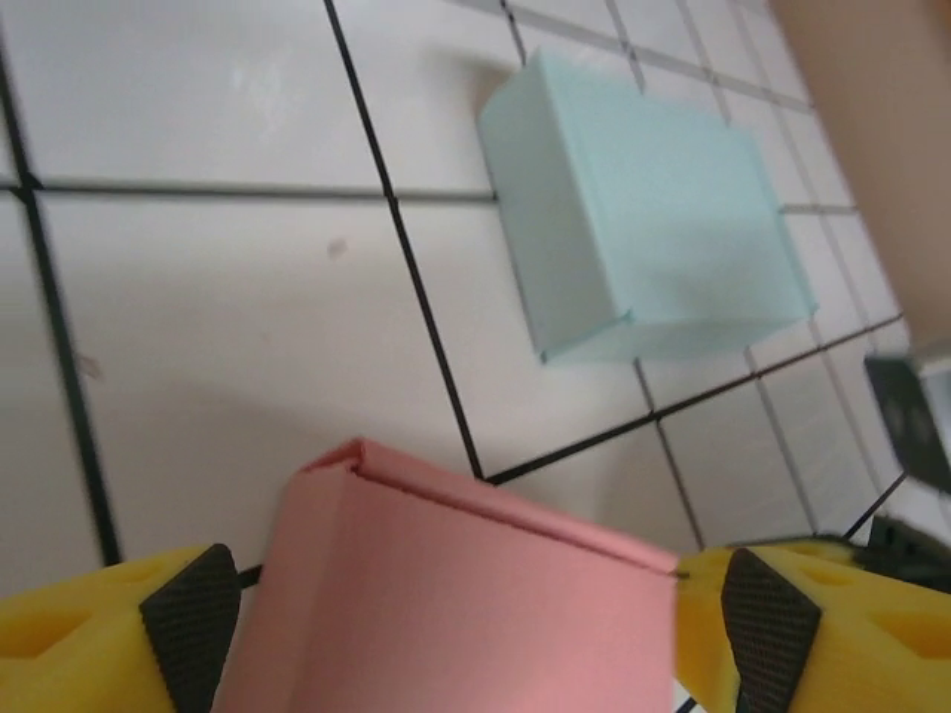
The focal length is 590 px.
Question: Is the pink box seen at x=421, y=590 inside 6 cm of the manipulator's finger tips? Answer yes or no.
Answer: Yes.

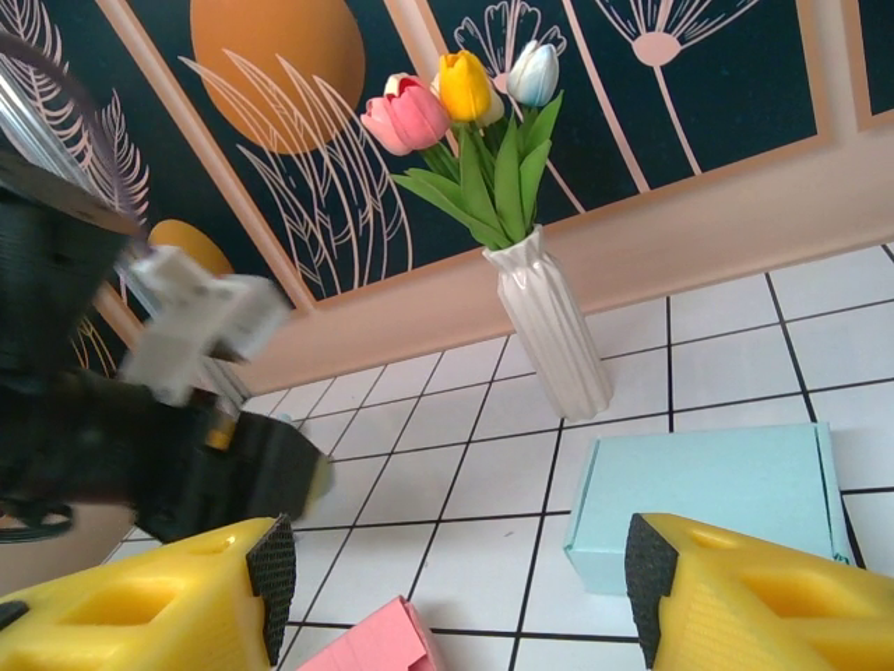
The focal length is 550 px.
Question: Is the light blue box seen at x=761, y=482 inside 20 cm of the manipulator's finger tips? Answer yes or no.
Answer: No.

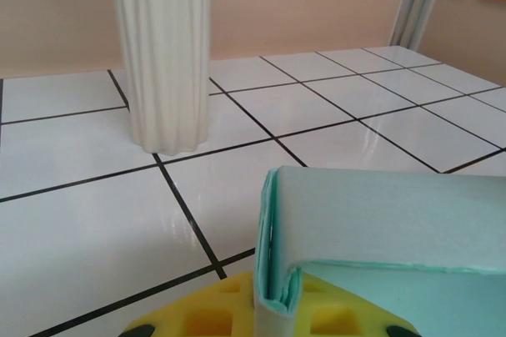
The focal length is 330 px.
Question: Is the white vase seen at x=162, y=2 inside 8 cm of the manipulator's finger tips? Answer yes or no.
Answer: No.

